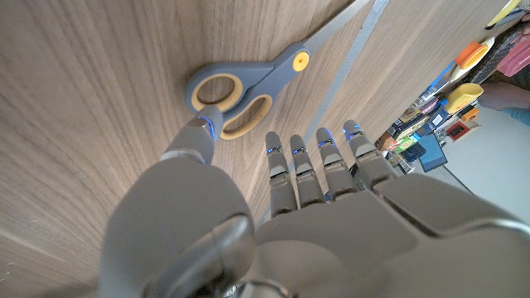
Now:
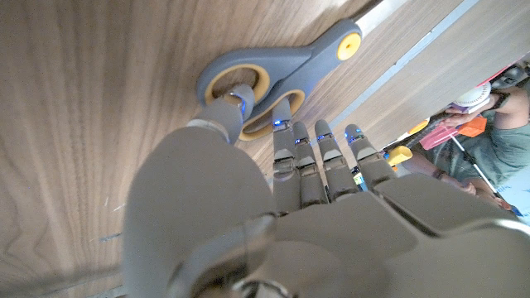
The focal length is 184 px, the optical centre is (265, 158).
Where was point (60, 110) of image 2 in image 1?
[103, 142]
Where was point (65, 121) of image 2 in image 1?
[107, 148]
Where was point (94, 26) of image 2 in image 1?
[97, 95]
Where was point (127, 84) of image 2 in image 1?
[126, 117]
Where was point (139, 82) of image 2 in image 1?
[132, 113]
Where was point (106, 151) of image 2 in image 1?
[136, 159]
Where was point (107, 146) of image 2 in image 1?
[135, 156]
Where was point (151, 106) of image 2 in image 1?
[146, 124]
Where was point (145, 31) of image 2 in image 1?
[120, 85]
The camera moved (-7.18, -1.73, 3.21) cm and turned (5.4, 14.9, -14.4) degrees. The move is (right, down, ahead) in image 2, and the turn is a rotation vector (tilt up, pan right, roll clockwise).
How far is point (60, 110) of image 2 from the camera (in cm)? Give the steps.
In image 1: (103, 142)
Lens distortion: small
Without the rotation = (103, 142) rotated by (-5.4, -14.9, 14.4) degrees = (6, 97)
Disparity in x = 6 - 60 = -54 px
Pixels from centre = 6 - 265 = -259 px
Depth = (focal length · move right - pixels from centre · move ahead) / disparity = (184 · (-7.18) - (-259) · 3.21) / (-54) = (-1321.12 - (-831.39)) / (-54) = -489.73 / (-54) = 9.1 cm
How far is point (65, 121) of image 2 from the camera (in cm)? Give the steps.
In image 1: (107, 148)
Lens distortion: small
Without the rotation = (107, 148) rotated by (-5.4, -14.9, 14.4) degrees = (10, 106)
Disparity in x = 10 - 65 = -55 px
Pixels from centre = 10 - 265 = -255 px
Depth = (focal length · move right - pixels from centre · move ahead) / disparity = (184 · (-7.18) - (-255) · 3.21) / (-55) = (-1321.12 - (-818.55)) / (-55) = -502.57 / (-55) = 9.1 cm
